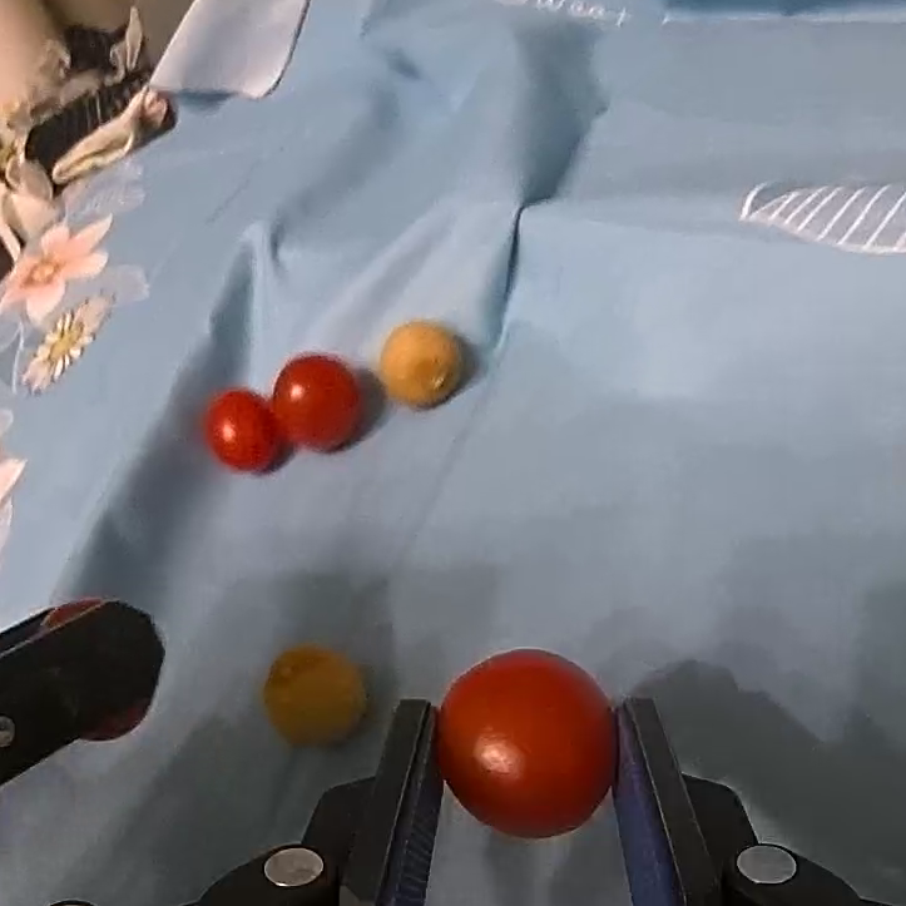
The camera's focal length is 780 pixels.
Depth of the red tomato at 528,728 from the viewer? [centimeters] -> 10.5 centimeters
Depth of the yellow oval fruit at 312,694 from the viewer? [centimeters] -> 17.4 centimeters
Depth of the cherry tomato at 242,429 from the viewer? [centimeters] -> 24.1 centimeters
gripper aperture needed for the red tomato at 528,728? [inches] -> 1.0 inches
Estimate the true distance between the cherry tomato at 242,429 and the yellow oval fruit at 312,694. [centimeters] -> 10.8 centimeters
